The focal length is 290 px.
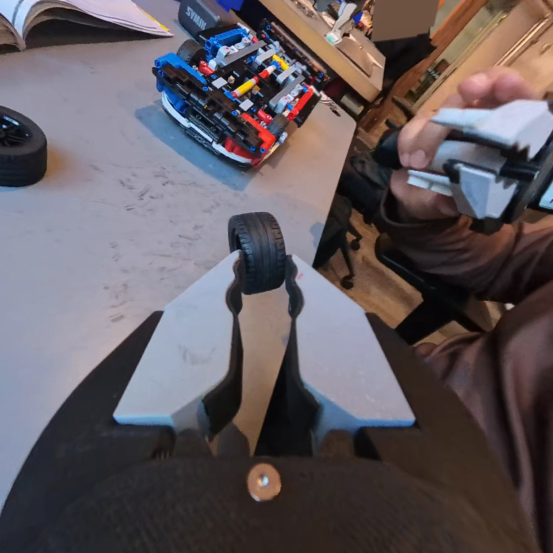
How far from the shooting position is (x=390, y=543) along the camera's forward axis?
0.043m

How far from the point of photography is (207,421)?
0.068 meters

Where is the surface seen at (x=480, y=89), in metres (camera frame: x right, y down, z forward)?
(0.134, -0.123, 0.198)

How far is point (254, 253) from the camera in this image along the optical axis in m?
0.137

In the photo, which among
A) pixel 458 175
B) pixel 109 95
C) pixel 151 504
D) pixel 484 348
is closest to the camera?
pixel 151 504

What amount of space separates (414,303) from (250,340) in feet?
6.423

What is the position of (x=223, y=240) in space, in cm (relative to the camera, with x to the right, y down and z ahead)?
(-4.4, -2.9, 23.4)

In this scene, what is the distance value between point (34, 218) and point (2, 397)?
98mm

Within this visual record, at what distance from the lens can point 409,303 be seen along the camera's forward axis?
187.0 cm

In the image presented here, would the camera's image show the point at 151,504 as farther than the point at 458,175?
No

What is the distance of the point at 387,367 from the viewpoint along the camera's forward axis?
76 mm

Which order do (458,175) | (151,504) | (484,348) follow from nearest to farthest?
1. (151,504)
2. (458,175)
3. (484,348)

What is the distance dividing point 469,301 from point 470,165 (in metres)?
0.348

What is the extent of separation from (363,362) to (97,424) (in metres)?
0.065

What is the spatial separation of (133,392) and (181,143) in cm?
27.0

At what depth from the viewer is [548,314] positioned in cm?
28.4

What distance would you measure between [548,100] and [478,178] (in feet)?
0.208

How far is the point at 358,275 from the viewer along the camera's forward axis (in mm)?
1716

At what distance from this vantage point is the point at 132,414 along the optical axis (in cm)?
6.2

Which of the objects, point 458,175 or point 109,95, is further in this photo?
point 109,95

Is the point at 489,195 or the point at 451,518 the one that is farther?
the point at 489,195

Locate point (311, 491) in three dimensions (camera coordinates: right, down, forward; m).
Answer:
(0.006, 0.037, 0.048)

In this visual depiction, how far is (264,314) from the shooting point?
214 millimetres
